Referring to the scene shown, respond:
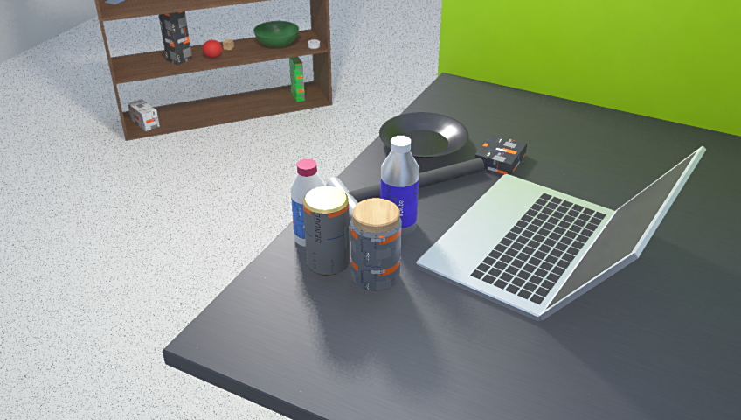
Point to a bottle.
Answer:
[401, 182]

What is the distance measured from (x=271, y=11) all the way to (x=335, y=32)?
48.4 cm

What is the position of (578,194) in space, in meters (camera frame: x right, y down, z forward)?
(0.363, -0.027, 1.286)

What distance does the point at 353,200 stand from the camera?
48.17 inches

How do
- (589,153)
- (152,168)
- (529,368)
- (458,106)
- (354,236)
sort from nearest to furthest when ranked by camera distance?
(529,368) → (354,236) → (589,153) → (458,106) → (152,168)

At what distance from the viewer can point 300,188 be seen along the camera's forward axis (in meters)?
1.110

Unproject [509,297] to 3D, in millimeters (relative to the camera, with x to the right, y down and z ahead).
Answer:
(199, 124, 1054)

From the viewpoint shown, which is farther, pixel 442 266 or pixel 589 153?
pixel 589 153

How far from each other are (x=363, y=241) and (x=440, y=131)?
19.42 inches

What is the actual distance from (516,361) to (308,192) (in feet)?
1.227

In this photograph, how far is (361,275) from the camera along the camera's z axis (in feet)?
3.493

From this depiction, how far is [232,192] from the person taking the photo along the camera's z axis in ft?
8.854

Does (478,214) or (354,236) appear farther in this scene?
(478,214)

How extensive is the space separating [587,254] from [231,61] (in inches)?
86.38

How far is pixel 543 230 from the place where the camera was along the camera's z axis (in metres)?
1.181

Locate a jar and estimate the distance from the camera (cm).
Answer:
(376,244), 102.4 cm

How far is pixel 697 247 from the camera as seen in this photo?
1.168 meters

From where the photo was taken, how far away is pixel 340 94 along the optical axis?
3346 mm

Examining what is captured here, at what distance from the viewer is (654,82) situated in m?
1.478
